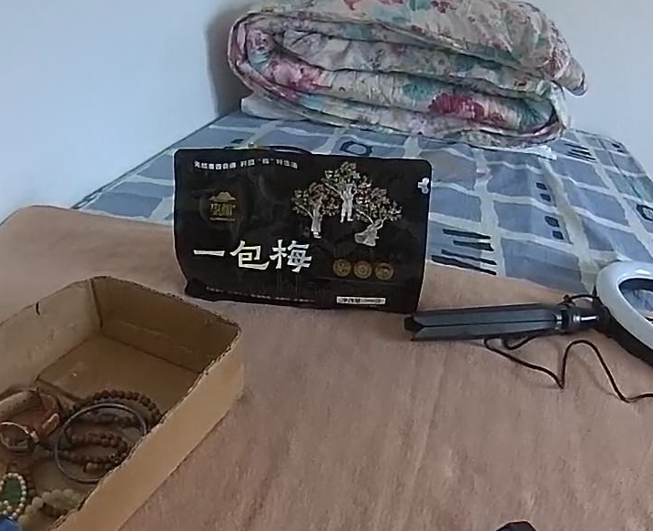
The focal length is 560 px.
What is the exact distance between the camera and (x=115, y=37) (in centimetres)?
82.8

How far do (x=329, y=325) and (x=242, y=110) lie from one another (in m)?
0.893

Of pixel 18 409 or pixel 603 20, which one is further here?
pixel 603 20

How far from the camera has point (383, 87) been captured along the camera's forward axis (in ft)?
3.729

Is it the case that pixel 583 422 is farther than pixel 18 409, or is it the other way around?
pixel 583 422

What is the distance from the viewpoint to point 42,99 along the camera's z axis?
692 millimetres

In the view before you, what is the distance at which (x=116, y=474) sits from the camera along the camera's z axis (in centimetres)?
27.6

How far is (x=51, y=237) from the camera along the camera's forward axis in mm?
634

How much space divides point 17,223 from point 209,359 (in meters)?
0.395

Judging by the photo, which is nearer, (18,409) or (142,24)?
(18,409)

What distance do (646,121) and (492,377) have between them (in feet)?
4.526

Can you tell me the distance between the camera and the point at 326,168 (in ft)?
1.616

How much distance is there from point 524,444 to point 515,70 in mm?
877

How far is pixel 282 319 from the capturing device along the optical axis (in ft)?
1.719

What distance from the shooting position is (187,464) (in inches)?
14.17

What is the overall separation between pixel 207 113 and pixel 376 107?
1.209ft

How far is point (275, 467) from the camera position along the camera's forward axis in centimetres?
36.5

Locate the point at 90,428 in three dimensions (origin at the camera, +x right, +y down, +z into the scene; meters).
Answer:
(-0.172, 0.117, 0.371)

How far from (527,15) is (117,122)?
2.652 ft

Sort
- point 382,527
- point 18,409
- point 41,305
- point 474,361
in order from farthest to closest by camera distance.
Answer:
point 474,361 > point 41,305 > point 18,409 > point 382,527

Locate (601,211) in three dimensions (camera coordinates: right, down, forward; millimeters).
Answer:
(495, -111, 919)

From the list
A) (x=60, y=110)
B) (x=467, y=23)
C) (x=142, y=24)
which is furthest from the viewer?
(x=467, y=23)

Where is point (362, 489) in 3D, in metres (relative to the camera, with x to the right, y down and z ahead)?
(0.027, 0.149, 0.354)
